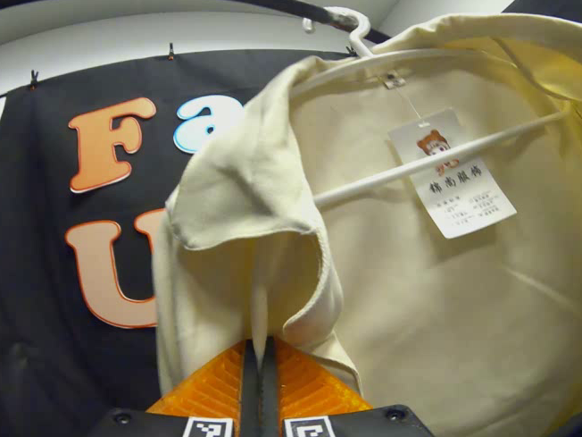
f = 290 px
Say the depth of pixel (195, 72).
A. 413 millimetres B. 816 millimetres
B
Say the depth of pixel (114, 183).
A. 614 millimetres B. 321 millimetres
A
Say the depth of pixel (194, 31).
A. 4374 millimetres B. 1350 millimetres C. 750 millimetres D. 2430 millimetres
B
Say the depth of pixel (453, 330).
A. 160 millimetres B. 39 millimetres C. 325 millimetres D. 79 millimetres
A
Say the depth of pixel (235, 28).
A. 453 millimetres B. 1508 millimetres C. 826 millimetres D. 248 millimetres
B
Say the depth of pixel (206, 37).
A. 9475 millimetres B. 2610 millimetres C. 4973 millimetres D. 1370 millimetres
D
